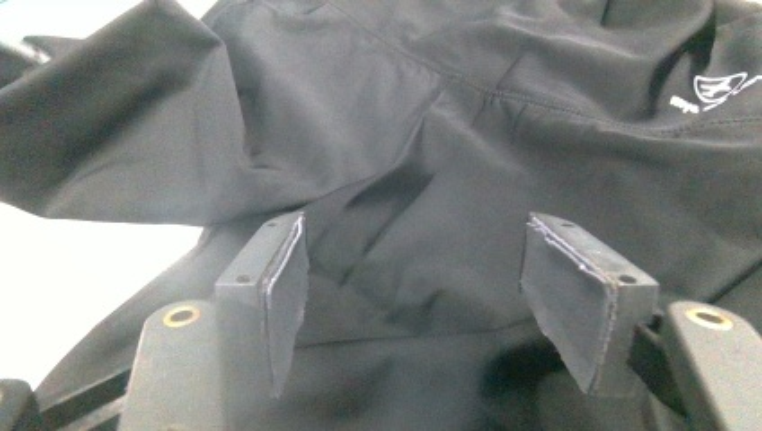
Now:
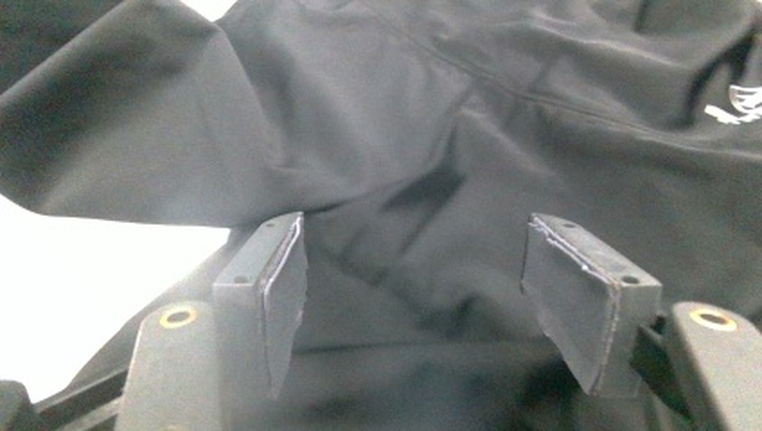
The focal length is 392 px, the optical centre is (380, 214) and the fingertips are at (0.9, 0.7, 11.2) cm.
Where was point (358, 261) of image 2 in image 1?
[324, 259]
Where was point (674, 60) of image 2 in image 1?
[638, 52]
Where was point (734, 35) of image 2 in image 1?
[694, 27]
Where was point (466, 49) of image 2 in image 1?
[435, 49]
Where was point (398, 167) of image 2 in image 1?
[365, 166]
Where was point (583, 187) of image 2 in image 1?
[549, 180]
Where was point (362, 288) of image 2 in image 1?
[327, 285]
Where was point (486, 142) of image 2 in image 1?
[454, 139]
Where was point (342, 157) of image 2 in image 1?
[311, 157]
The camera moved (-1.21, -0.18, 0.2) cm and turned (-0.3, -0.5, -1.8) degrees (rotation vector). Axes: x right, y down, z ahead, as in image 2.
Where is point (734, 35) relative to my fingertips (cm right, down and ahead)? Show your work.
In image 1: (694, 27)
Lens distortion: small
Corrected for the turn = (694, 27) rotated by (0.3, 0.5, 1.8) degrees = (706, 33)
Parallax in x = 706 - 734 = -28 px
Pixels from centre = 706 - 380 = 326 px
Depth = (focal length × move right - pixels from centre × move ahead) / parallax = (392 × (-1.21) - 326 × 0.2) / (-28) = (-474.32 - 65.2) / (-28) = -539.52 / (-28) = 19.3 cm
Right of the camera = (x - centre x) × depth / focal length = (734 - 380) × 19.3 / 392 = 17.4 cm
Down from the camera = (y - centre y) × depth / focal length = (35 - 214) × 19.3 / 392 = -8.8 cm
Offset = (right, down, depth) - fingertips = (17.4, -8.8, 19.3) - (0.9, 0.7, 11.2) = (16.5, -9.5, 8.1) cm
Between the fingers? no
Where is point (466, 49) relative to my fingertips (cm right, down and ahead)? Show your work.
In image 1: (435, 49)
Lens distortion: small
Corrected for the turn = (435, 49) rotated by (0.3, 0.5, 1.8) degrees = (444, 48)
Parallax in x = 444 - 466 = -22 px
Pixels from centre = 444 - 380 = 64 px
Depth = (focal length × move right - pixels from centre × move ahead) / parallax = (392 × (-1.21) - 64 × 0.2) / (-22) = (-474.32 - 12.8) / (-22) = -487.12 / (-22) = 22.1 cm
Right of the camera = (x - centre x) × depth / focal length = (466 - 380) × 22.1 / 392 = 4.8 cm
Down from the camera = (y - centre y) × depth / focal length = (49 - 214) × 22.1 / 392 = -9.3 cm
Offset = (right, down, depth) - fingertips = (4.8, -9.3, 22.1) - (0.9, 0.7, 11.2) = (3.9, -10.0, 10.9) cm
Between the fingers? no
